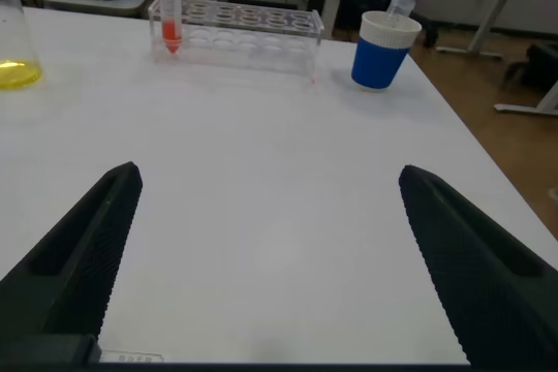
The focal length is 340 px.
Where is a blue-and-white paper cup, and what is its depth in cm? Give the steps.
Position in the image: (389, 31)
Edge pixels: (356, 47), (405, 56)
Apparent span = sqrt((405 - 356)**2 + (56 - 47)**2) = 50 px
True span ~ 6.6 cm
Depth = focal length * true span / apparent span = 340 * 6.6 / 50 = 44.9 cm
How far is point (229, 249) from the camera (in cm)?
26.8
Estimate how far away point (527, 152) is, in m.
1.747
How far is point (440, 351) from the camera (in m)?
0.224
